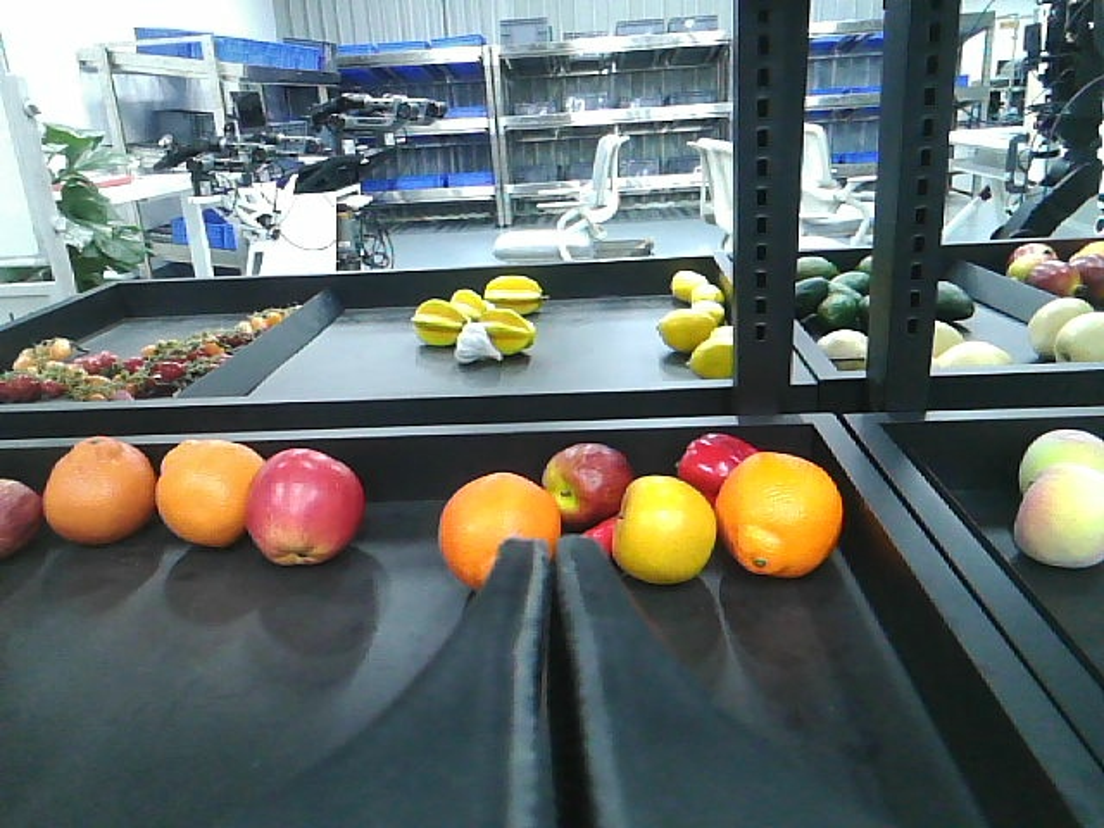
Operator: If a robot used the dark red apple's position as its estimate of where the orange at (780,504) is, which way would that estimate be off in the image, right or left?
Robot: Left
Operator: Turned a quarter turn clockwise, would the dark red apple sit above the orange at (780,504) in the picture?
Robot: Yes
